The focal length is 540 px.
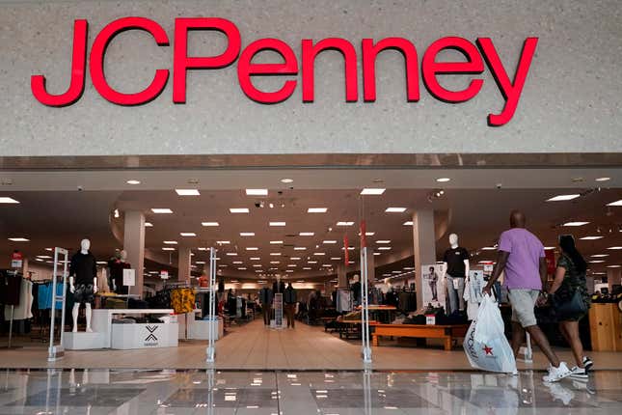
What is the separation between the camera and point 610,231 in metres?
15.9

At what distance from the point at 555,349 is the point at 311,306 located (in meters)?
14.2

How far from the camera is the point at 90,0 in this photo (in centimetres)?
462

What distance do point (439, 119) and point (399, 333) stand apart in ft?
18.6

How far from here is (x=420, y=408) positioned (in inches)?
133

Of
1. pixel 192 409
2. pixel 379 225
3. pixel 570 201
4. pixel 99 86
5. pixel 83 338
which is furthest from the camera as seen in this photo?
pixel 379 225

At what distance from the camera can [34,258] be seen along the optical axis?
23281 millimetres

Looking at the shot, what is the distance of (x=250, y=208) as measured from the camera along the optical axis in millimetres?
13219

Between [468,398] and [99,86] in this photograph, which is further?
[99,86]

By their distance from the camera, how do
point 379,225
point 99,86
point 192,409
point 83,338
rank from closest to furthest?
point 192,409
point 99,86
point 83,338
point 379,225

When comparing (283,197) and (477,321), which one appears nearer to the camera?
(477,321)

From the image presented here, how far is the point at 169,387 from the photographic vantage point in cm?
433

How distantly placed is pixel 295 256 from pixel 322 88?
21.6 m

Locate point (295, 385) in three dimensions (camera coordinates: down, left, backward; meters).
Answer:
(1.47, 0.13, -4.42)

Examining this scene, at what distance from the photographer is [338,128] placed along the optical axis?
4.48m

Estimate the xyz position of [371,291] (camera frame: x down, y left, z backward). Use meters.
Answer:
(2.08, -1.50, -13.20)

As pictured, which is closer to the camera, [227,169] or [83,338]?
[227,169]

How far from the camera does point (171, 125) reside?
4.48 meters

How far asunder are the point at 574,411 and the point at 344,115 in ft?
8.87

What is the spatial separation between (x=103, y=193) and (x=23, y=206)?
2.54 metres

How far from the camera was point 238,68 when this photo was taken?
449 cm

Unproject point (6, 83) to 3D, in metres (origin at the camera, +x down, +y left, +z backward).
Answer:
(-1.04, 2.57, -4.52)

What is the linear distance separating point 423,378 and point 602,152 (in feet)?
8.15
